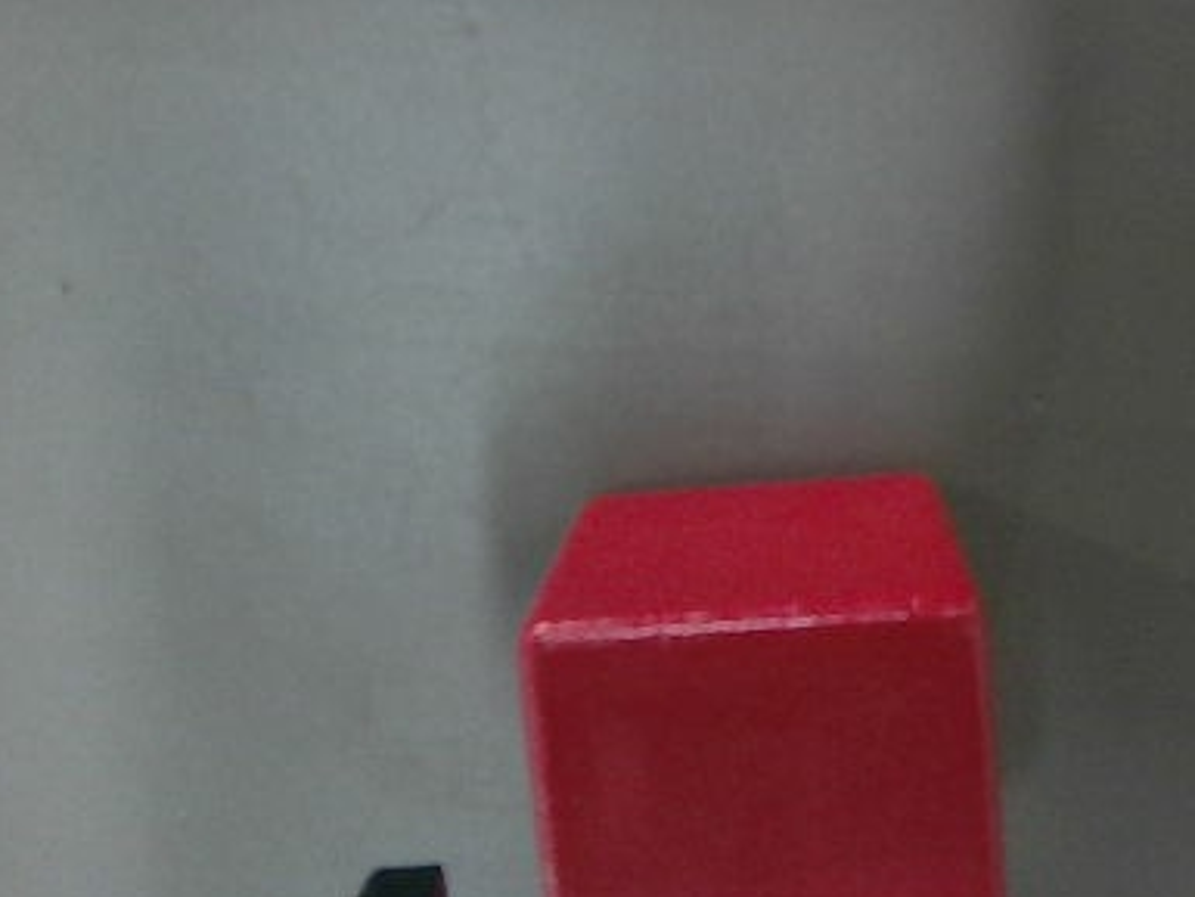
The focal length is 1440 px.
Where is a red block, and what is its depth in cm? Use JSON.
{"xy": [752, 662], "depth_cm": 14.3}
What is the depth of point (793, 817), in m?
0.146
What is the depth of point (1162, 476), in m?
0.191
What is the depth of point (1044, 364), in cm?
18.8
